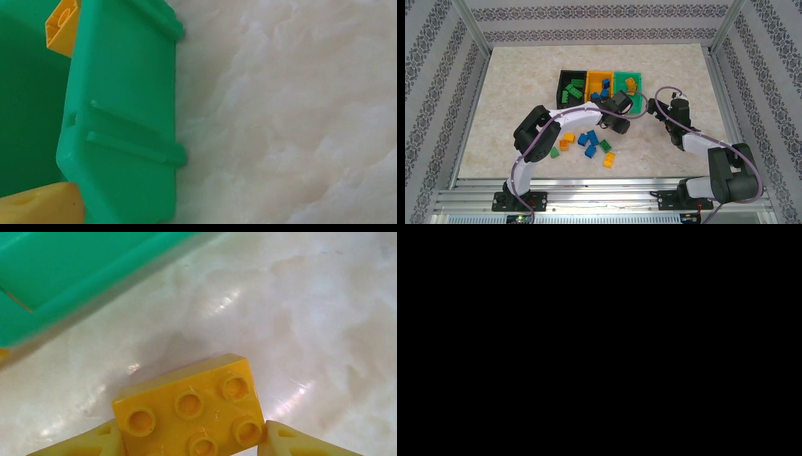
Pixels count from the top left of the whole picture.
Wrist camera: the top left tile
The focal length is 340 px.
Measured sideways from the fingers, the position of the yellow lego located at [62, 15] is 4.6 in left.
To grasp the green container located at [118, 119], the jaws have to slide left.
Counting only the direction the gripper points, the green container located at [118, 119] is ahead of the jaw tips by 2.5 in.
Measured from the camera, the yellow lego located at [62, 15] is 8.4 in away.
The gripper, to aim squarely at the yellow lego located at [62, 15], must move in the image up.
